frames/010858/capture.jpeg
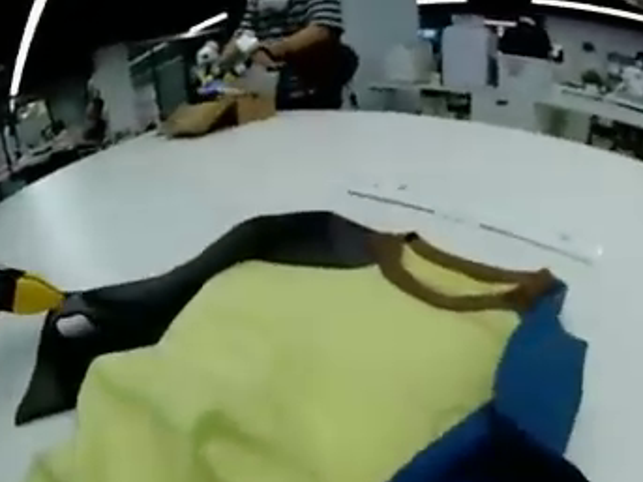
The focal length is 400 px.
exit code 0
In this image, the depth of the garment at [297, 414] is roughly 164 mm.
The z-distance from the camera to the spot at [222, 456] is 121 mm.
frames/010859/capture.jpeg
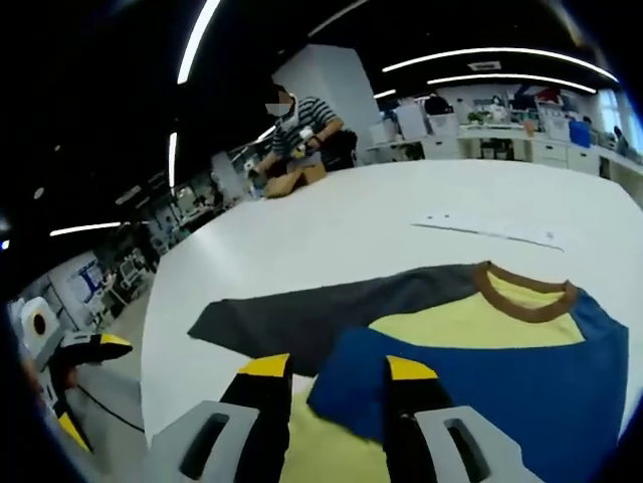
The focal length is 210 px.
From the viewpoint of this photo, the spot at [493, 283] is 185 mm away.
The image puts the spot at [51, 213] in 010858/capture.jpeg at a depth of 714 mm.
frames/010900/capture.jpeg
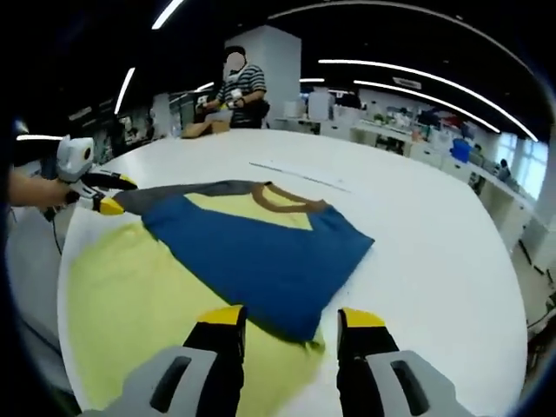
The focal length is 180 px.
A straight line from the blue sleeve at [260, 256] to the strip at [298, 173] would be 270 mm long.
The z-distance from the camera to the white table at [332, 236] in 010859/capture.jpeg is 429 mm.
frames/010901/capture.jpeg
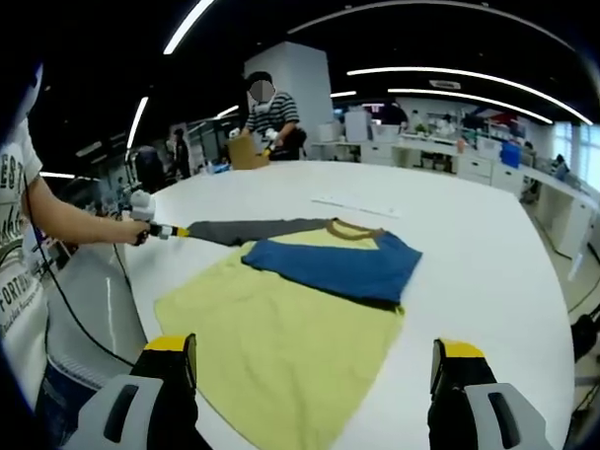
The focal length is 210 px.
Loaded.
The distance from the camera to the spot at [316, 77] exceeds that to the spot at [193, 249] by 2511 mm.
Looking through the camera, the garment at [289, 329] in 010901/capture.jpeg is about 245 mm away.
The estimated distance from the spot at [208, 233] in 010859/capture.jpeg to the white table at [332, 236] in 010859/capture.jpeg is 940 mm.
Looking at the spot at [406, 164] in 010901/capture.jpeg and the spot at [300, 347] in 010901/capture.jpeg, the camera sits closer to the spot at [300, 347] in 010901/capture.jpeg.
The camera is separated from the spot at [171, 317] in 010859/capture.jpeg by 380 mm.
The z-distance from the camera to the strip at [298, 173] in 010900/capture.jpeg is 413 mm.
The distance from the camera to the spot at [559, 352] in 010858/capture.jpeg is 166 mm.
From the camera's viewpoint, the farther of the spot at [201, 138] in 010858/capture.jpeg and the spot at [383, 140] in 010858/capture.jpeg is the spot at [201, 138] in 010858/capture.jpeg.
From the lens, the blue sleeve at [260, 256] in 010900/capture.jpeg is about 195 mm away.
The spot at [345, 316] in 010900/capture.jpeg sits 89 mm from the camera.
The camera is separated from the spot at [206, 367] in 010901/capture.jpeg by 200 mm.
